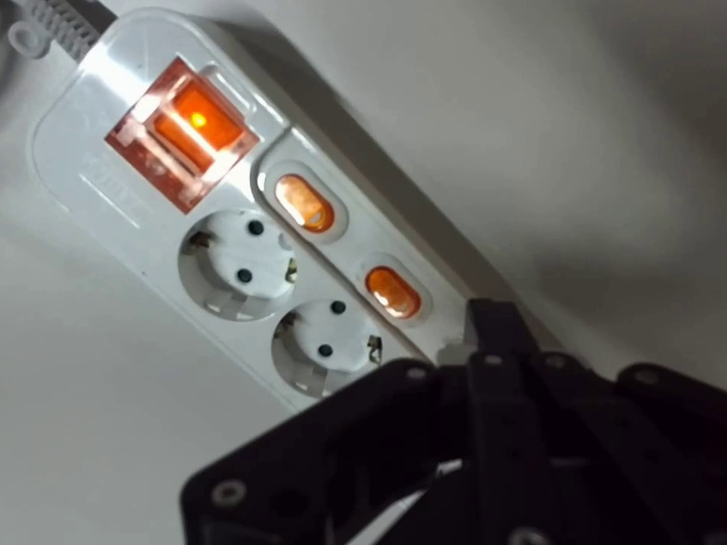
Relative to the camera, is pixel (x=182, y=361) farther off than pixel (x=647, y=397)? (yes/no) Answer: Yes.
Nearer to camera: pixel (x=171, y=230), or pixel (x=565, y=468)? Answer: Pixel (x=565, y=468).
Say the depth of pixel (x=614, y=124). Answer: About 20.8 cm.
